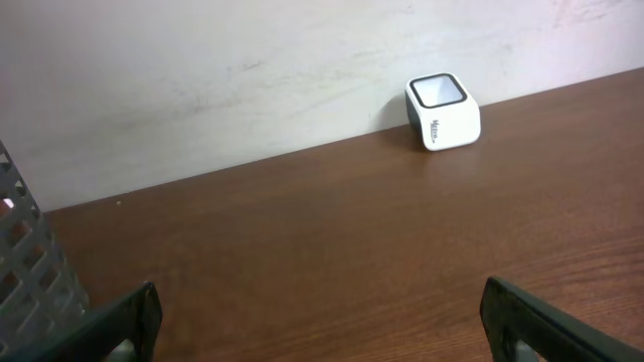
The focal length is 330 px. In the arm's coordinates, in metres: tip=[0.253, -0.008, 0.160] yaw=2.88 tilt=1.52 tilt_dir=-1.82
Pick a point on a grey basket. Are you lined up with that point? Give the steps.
Grey basket: at (43, 296)
Where the gripper would land, going straight down: below the image
Gap right in the image ~ -0.239 m
Gap up in the image ~ 0.108 m
Image right, in the arm's axes = (cos(yaw), sin(yaw)) = (cos(2.88), sin(2.88)) = (-0.966, 0.259)
Image up, in the arm's axes = (-sin(yaw), cos(yaw)) = (-0.259, -0.966)
Move = gap right * image right + gap up * image up = -0.239 * (-0.966, 0.259) + 0.108 * (-0.259, -0.966) = (0.203, -0.166) m
Goal = tip + move = (0.253, -0.008) + (0.203, -0.166) = (0.456, -0.174) m
Length of the move = sqrt(0.203**2 + (-0.166)**2) = 0.262 m
Lined up (within 0.02 m)? 0.262 >= 0.02, so no
